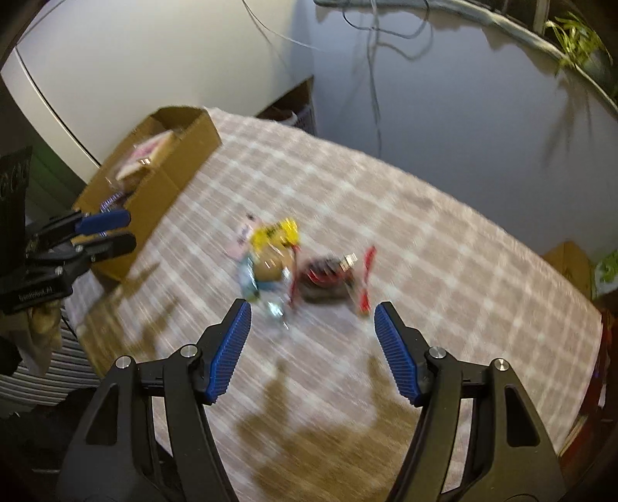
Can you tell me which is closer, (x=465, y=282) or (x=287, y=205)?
(x=465, y=282)

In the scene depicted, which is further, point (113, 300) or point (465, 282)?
point (113, 300)

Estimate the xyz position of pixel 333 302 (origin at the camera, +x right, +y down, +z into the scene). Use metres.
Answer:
(0.020, 0.051, 0.201)

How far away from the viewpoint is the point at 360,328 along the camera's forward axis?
18.9 cm

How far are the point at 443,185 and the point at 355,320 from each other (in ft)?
2.150

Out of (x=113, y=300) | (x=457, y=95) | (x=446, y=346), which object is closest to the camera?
(x=446, y=346)

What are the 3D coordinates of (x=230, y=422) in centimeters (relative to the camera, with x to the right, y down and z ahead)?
(-7.2, 16.0, 16.0)

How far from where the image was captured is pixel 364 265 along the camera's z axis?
0.692 ft

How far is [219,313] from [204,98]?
1.442ft

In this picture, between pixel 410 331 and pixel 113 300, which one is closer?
pixel 410 331

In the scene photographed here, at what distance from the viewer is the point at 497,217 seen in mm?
584

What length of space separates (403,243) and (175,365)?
20.7cm

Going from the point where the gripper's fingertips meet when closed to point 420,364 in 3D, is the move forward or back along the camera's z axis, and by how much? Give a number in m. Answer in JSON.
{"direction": "back", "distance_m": 0.061}

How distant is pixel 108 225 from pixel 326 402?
0.816ft

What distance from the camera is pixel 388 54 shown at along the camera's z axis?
0.422 m

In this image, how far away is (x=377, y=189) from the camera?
0.244 metres

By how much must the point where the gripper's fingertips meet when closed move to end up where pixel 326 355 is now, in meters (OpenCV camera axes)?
(0.013, 0.057, 0.054)

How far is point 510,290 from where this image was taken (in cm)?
17.6

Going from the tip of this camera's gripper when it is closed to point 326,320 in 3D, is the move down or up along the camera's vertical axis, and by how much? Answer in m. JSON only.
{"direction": "down", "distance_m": 0.029}

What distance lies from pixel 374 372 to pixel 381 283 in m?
0.079

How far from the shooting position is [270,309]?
8.08 inches

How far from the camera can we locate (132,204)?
0.213 m

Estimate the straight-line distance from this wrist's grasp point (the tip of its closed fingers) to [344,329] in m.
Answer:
0.076

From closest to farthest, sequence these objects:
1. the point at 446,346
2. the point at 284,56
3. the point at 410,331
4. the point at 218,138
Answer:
the point at 410,331 → the point at 446,346 → the point at 218,138 → the point at 284,56

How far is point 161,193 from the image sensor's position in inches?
9.80

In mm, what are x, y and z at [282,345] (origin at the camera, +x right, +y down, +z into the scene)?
(-24, 87, 191)

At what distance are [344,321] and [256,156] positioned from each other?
0.225 metres
